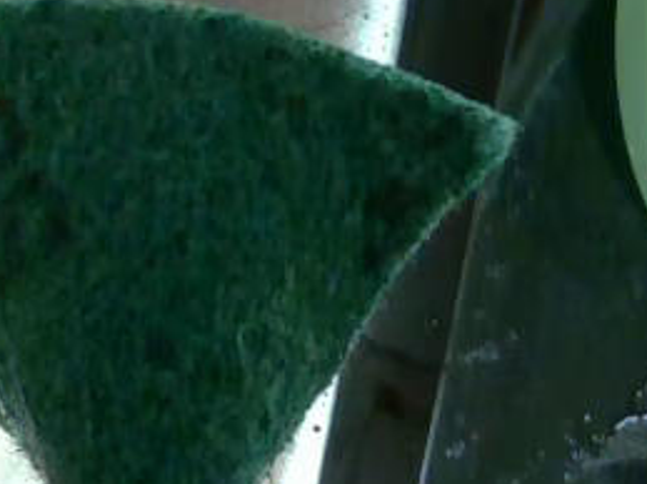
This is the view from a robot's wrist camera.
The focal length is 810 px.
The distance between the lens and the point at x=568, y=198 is 0.198 meters.
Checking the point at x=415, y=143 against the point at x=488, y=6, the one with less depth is the point at x=415, y=143.
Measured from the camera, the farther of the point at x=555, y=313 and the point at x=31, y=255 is the point at x=555, y=313.
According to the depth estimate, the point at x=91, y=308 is 0.071 meters from the camera.
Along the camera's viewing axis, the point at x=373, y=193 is 0.078 meters out.
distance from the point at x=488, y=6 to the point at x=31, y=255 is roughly 0.125 meters
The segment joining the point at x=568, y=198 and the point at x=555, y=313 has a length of 0.027 meters.
